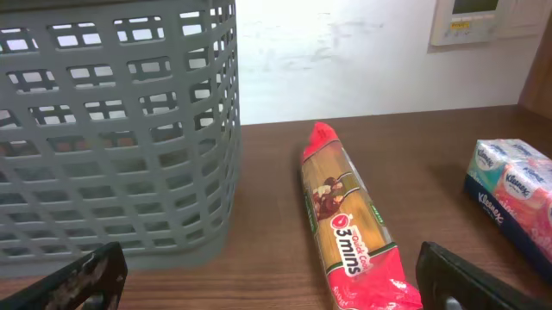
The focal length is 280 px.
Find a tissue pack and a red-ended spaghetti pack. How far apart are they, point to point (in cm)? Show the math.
Tissue pack: pixel (513, 186), depth ≈ 28.7 cm
Red-ended spaghetti pack: pixel (350, 228), depth ≈ 27.2 cm
Gap across the image ≈ 17.8 cm
Depth gap = 28.7 - 27.2 = 1.5 cm
Total distance = sqrt(gap across the image^2 + depth gap^2) = sqrt(17.8^2 + 1.5^2) = 17.9 cm
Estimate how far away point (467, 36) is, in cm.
54.6
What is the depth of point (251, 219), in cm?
35.9
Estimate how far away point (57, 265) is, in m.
0.28
